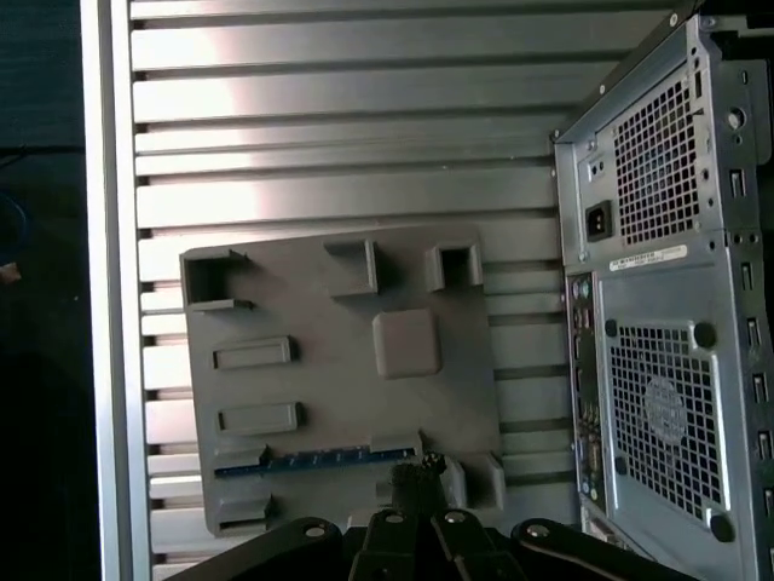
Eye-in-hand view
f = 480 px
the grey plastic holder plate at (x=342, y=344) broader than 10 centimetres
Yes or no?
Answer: yes
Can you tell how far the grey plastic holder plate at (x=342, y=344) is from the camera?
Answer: 34.7 centimetres, roughly.
